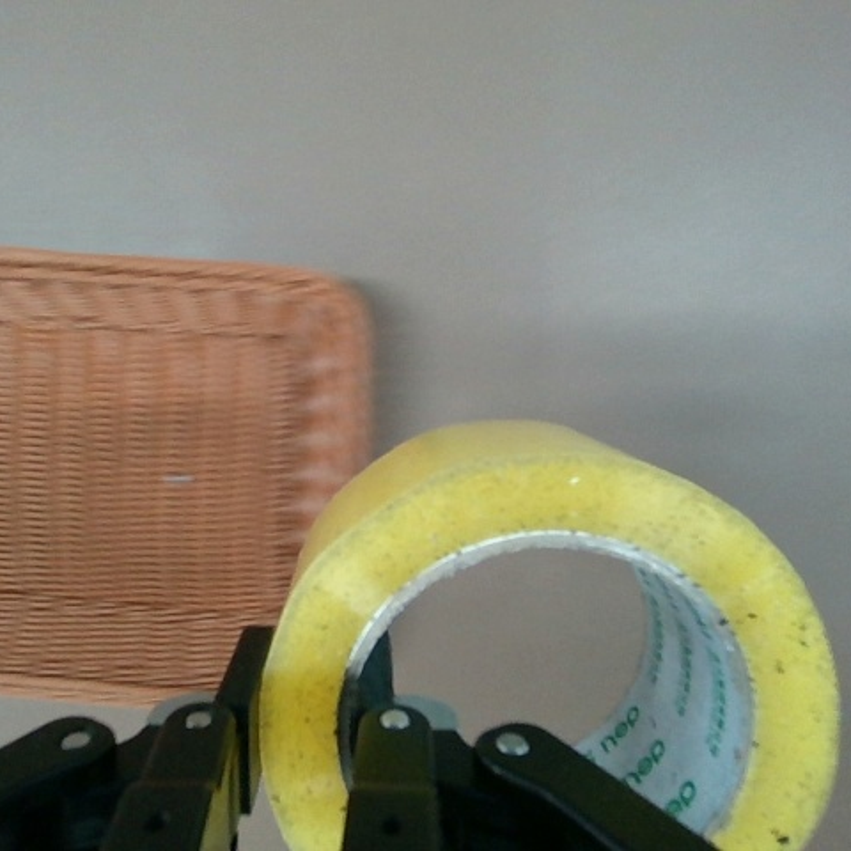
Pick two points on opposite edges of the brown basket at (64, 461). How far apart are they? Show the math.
Real size ~ 24.3 cm
Opposite edges: (53, 696), (81, 255)
Size in the image = sqrt((81 - 53)**2 + (696 - 255)**2) = 442 px
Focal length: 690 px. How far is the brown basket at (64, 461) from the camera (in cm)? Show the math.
Depth = focal length * real size / size in the image = 690 * 24.3 / 442 = 37.9 cm
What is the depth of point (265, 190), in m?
0.39
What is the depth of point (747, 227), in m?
0.39
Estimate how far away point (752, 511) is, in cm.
41.9
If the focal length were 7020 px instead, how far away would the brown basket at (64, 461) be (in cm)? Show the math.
Depth = focal length * real size / size in the image = 7020 * 24.3 / 442 = 385.9 cm
